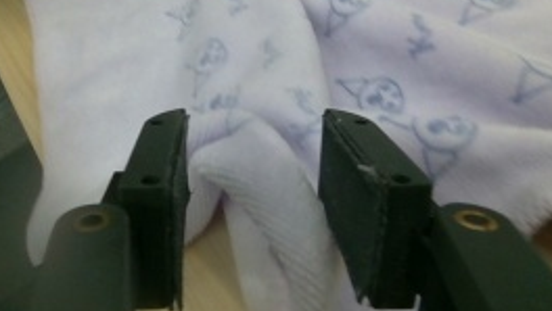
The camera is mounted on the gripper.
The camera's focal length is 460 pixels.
The depth of the spot at pixel column 205, row 309 is 7.0 in.
The distance of the spot at pixel column 93, row 307 from the spot at pixel column 502, row 203 is about 5.4 in.
The extra depth of the spot at pixel column 295, row 228 over the spot at pixel column 93, row 307 is 2.9 in.
The estimated depth of the spot at pixel column 502, row 203 from the camera is 6.1 in.
The spot at pixel column 546, row 134 is farther from the camera than the spot at pixel column 109, row 228 by 3.7 in.
By my estimate, the spot at pixel column 358, row 234 is 3.4 in from the camera.
